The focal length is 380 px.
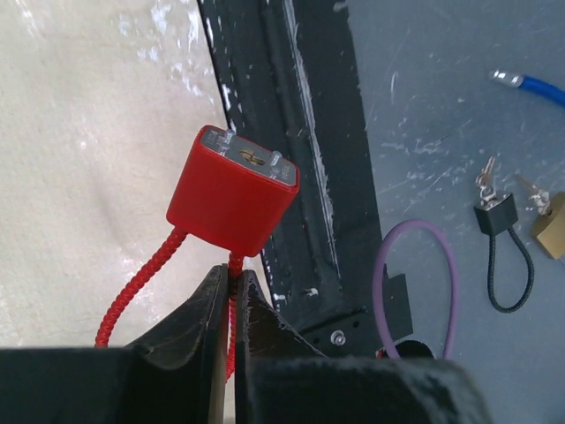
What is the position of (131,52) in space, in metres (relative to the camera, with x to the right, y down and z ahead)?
(-0.103, -0.109, 0.251)

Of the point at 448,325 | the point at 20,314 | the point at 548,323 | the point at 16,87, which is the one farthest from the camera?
the point at 548,323

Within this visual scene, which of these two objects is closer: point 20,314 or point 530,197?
point 20,314

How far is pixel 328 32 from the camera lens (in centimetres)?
29.4

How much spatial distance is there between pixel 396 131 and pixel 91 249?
10.34 inches

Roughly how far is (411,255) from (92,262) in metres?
0.275

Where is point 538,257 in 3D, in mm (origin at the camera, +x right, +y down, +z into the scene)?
(272, 49, 421)

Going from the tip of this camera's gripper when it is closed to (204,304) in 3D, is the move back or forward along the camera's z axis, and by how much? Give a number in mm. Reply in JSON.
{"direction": "back", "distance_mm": 45}

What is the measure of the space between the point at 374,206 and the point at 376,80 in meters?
0.104

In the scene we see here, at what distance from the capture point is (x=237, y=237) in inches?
4.70

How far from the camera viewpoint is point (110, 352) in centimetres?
3.3

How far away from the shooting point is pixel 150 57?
0.841 ft

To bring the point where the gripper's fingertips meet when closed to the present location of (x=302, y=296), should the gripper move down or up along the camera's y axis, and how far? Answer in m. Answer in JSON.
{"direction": "down", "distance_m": 0.048}

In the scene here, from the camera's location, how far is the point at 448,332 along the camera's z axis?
397 millimetres

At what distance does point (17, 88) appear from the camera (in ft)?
0.753

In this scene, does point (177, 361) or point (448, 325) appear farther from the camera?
point (448, 325)

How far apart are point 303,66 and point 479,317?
31.4cm

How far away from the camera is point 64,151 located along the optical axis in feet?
0.808

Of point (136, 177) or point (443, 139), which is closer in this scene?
point (136, 177)

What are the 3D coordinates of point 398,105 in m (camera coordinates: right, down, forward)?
(0.097, -0.090, 0.328)

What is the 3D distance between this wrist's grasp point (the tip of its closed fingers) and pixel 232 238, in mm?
32

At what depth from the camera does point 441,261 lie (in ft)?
1.237

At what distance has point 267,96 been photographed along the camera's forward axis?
0.288 m

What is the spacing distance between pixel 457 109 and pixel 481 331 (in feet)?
0.764

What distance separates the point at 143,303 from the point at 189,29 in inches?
8.03

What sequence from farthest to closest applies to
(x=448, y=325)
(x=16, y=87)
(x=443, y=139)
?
(x=448, y=325) → (x=443, y=139) → (x=16, y=87)

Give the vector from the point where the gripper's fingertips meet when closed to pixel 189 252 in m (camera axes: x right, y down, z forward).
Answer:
(-0.054, 0.006, 0.143)
